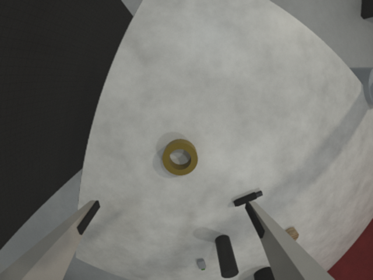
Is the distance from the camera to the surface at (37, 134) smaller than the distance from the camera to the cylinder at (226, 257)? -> No
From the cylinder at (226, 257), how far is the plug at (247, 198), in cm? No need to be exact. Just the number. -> 11
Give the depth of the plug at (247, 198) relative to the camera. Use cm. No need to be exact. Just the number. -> 28
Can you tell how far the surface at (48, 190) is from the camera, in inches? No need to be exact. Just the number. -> 19
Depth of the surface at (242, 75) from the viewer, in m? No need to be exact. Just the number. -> 0.24
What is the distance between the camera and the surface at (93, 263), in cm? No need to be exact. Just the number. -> 36
